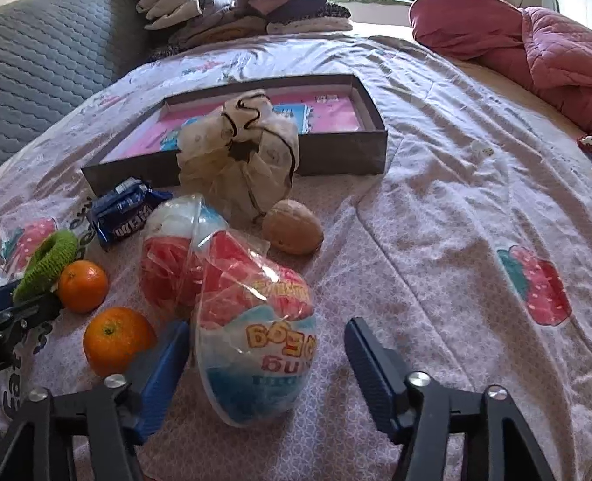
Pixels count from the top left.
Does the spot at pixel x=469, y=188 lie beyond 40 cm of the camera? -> No.
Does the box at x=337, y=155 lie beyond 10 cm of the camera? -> Yes.
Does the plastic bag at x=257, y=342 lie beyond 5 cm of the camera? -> Yes.
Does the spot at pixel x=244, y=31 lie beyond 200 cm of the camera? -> No.
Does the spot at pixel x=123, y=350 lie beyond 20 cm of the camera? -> No.
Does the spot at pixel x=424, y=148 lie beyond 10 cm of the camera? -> Yes.
